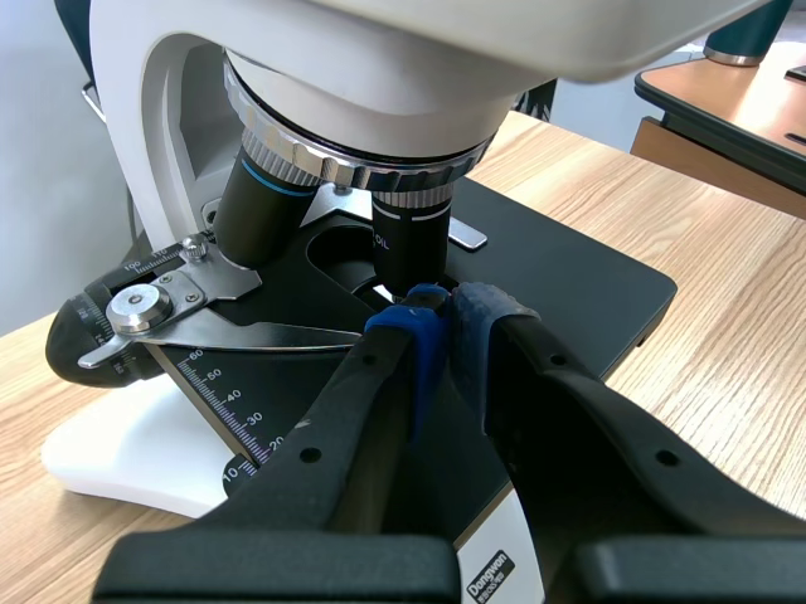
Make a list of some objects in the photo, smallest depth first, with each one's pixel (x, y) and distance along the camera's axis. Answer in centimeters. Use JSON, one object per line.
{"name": "white microscope", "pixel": [294, 169], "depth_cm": 11.5}
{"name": "teal tumbler", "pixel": [744, 42], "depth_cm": 79.7}

